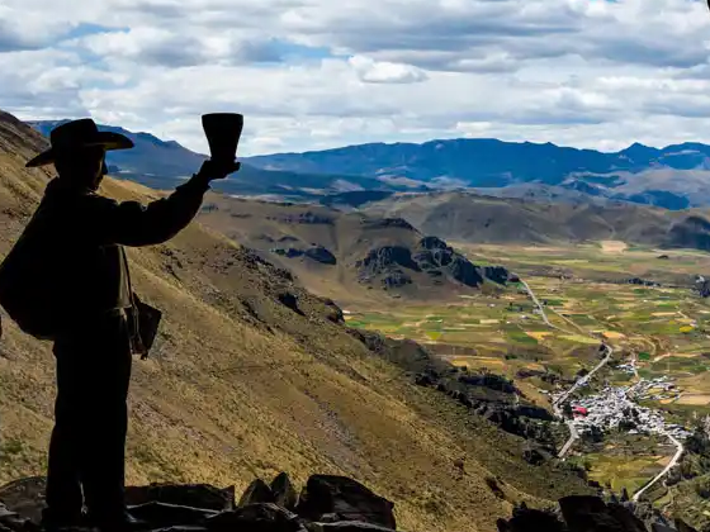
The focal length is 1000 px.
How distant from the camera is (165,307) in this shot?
46.8 metres

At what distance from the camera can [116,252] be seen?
8385 millimetres

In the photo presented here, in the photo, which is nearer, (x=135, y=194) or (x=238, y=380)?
(x=238, y=380)

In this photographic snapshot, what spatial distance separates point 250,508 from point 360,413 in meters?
33.5

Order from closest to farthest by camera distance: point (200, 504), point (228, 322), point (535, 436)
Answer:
point (200, 504)
point (228, 322)
point (535, 436)

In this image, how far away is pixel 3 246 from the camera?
42161 millimetres

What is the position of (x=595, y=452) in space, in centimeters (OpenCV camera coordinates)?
(1663, 1294, 6927)

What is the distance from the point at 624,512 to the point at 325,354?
148 ft

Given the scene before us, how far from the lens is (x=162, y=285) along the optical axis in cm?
5043

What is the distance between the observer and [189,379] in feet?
129

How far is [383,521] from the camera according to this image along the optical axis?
10408mm

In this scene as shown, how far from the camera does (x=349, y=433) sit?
39713 mm

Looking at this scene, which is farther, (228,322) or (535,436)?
(535,436)

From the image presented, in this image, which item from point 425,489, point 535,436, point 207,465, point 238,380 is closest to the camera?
point 207,465

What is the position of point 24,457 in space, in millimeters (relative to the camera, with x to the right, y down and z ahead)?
(-6831, 3970, 20748)

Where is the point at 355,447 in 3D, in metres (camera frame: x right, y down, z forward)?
(0.02, 6.89, 37.97)

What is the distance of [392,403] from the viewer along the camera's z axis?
153 ft

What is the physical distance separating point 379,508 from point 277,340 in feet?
139

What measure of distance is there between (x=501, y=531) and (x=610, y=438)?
67.8 meters

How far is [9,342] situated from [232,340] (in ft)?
55.8

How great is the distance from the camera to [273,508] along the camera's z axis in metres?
9.39

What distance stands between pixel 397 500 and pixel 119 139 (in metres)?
24.8

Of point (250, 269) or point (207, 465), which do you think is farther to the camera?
point (250, 269)
